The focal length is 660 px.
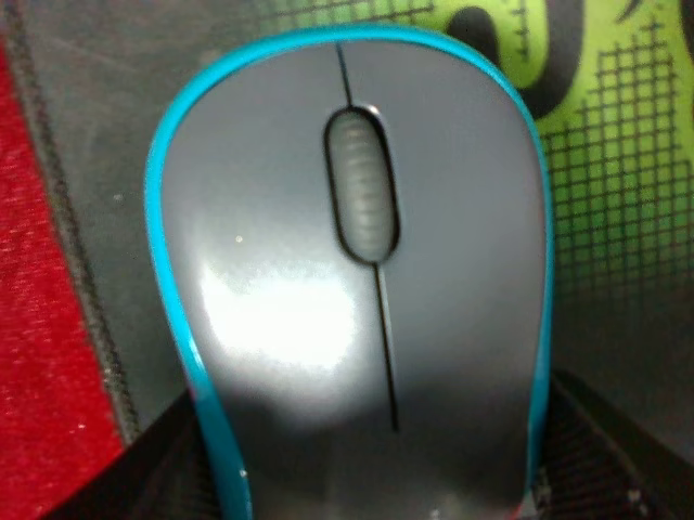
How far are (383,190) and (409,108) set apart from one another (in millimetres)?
12

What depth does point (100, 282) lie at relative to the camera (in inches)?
5.69

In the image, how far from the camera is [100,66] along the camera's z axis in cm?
13.1

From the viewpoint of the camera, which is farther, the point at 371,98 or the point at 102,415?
the point at 102,415

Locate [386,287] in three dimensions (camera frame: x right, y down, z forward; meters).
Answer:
(0.005, 0.004, 0.090)

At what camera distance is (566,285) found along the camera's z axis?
15.3cm

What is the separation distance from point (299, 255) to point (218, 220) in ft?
0.038

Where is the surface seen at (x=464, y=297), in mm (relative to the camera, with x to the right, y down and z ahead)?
(16, 6, 91)

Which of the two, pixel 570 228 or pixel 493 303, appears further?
pixel 570 228

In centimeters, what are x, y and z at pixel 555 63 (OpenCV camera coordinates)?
(4.3, -4.0, 13.8)

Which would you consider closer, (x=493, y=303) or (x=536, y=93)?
(x=493, y=303)

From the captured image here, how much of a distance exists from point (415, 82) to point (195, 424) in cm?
5.6

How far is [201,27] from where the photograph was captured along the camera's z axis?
129mm

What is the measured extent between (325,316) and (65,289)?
0.266 ft

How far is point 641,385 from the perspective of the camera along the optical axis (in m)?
0.162

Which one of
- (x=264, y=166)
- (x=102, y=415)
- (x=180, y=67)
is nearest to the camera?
(x=264, y=166)

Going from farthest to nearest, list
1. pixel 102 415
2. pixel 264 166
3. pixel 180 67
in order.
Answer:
pixel 102 415, pixel 180 67, pixel 264 166

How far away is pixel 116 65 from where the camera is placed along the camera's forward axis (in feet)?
0.430

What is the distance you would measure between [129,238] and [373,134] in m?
0.075

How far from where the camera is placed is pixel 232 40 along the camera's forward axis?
0.428 feet

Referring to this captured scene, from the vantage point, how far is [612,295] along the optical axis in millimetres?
155

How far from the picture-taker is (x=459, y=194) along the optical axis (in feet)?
0.297

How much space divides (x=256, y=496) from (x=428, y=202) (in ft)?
0.154
